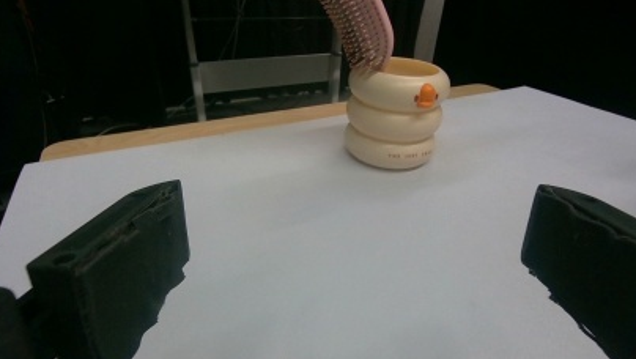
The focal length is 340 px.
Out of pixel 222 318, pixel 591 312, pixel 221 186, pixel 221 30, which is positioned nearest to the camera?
pixel 591 312

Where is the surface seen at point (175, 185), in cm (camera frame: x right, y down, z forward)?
(-3.4, 0.1, 8.3)

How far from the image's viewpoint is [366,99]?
1.104 ft

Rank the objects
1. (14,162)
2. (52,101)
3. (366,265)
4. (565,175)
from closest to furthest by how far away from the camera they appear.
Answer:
(366,265) → (565,175) → (14,162) → (52,101)

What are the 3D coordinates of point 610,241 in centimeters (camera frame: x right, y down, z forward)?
(5.5, 1.2, 6.3)

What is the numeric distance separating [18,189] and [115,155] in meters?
0.087

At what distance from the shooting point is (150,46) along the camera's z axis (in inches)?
55.87

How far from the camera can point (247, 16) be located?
1.787 meters

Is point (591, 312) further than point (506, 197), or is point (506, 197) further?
point (506, 197)

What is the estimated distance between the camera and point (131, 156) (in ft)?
1.204

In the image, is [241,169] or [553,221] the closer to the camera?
[553,221]

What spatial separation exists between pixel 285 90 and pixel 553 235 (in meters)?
2.295

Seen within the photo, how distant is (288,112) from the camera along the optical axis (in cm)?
55.2

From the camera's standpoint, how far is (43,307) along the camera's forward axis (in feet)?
0.174

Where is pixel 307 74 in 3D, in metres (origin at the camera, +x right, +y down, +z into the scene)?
(-0.055, -0.566, 1.849)

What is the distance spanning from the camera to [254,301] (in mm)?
216

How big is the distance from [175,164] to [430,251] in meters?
0.264

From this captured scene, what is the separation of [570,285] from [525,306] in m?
0.183

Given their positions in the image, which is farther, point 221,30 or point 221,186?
point 221,30

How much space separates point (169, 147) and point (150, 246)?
35.0 cm

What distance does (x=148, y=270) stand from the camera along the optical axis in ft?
0.227

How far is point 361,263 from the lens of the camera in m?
0.249

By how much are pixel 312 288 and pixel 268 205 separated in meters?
0.100
